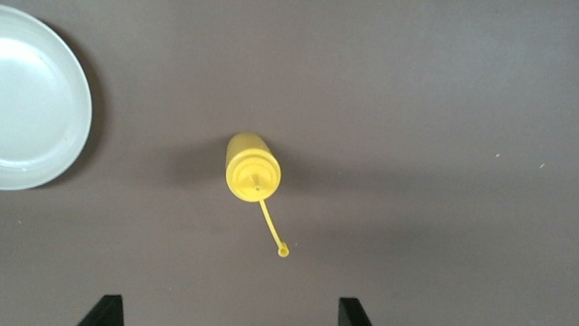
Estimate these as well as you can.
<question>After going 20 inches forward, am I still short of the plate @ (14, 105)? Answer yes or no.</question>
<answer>No.</answer>
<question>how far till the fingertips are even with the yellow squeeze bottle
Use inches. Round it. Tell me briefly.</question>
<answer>About 7 inches.</answer>
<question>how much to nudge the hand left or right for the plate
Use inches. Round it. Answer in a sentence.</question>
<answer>I'd say 11 inches left.</answer>
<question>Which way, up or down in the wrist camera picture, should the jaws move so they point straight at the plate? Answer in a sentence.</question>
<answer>Go up.</answer>
